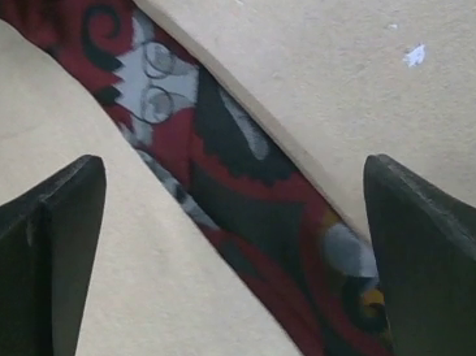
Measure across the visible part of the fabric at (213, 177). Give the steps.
Actual size ~ 3.9 cm
Edges: (182, 206), (263, 132)
Size in the image = sqrt((263 - 182)**2 + (206 - 132)**2) = 110 px
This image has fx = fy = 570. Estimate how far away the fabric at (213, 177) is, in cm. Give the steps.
Depth = focal length * actual size / size in the image = 570 * 3.9 / 110 = 20.2 cm
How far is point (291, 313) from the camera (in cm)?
18.6
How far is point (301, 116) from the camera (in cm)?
18.1
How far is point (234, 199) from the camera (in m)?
0.188
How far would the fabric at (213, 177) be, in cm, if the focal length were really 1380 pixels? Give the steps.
Depth = focal length * actual size / size in the image = 1380 * 3.9 / 110 = 48.9 cm
